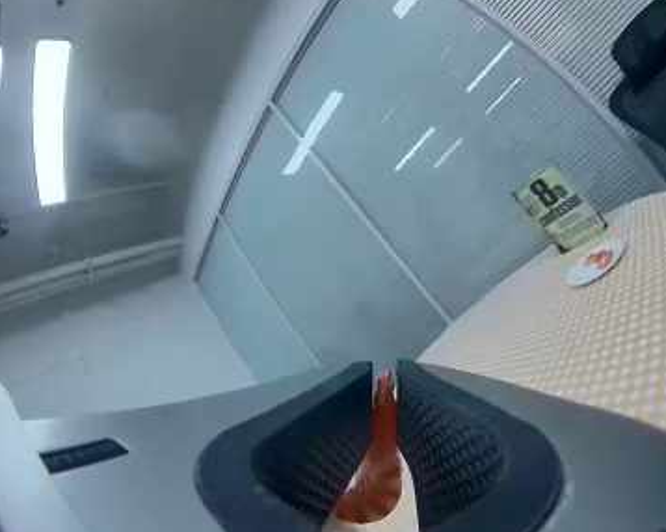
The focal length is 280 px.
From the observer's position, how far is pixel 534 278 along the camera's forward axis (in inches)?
28.84

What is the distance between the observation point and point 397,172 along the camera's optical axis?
124.6 cm

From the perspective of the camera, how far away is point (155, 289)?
2929 millimetres

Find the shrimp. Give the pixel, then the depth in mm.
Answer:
(374, 467), 105 mm

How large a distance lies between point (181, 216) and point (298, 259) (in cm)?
174.8

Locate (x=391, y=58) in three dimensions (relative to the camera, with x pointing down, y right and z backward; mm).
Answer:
(-966, 245, -1071)

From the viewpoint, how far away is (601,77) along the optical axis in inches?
22.65

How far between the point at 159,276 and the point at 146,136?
58.55 inches

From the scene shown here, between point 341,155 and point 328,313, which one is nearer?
point 341,155

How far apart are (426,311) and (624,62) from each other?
4.333 ft

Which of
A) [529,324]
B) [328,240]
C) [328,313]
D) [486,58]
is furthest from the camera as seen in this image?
[328,313]

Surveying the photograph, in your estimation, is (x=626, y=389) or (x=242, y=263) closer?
(x=626, y=389)

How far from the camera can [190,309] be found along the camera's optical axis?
2.962m

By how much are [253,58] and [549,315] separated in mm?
2148

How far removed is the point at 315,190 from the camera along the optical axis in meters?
1.598

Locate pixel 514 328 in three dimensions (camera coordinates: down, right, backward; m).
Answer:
(0.164, 0.428, -0.589)

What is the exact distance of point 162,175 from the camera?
2719mm

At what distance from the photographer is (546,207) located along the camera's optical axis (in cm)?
64.8
